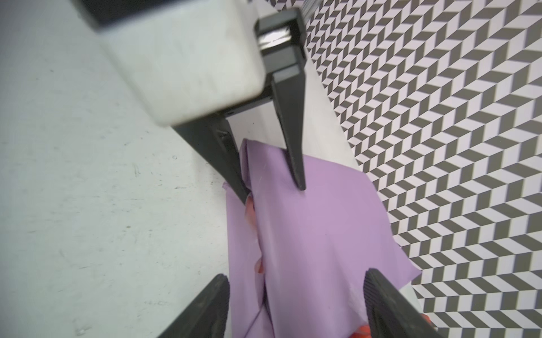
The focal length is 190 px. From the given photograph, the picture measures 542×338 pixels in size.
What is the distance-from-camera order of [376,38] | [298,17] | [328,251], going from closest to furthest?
[298,17] → [328,251] → [376,38]

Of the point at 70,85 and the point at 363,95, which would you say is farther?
the point at 363,95

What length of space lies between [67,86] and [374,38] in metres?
0.568

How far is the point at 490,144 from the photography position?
0.334 metres

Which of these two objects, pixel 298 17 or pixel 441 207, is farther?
pixel 441 207

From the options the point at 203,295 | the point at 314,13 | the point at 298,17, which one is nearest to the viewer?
the point at 203,295

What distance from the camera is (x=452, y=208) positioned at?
365mm

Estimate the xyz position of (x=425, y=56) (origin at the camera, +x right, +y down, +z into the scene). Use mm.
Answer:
(314, -220, 397)

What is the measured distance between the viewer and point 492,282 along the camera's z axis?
32.6cm

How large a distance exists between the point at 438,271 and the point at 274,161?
17.25 inches

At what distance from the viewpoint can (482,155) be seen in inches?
13.38

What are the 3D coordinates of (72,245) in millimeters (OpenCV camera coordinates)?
(-134, 48, 126)

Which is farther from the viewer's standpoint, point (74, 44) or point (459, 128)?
point (459, 128)

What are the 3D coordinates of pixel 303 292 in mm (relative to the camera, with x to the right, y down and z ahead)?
(19, 79, 129)

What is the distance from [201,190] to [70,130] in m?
0.113

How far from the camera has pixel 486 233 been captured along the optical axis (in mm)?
333

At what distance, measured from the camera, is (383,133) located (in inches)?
17.67

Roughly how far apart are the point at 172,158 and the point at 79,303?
0.395ft

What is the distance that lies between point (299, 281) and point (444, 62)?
0.484m

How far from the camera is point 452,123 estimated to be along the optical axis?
0.369 metres

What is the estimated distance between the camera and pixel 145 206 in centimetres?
16.3

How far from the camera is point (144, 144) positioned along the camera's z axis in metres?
0.186

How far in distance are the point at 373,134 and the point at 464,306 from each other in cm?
35.4
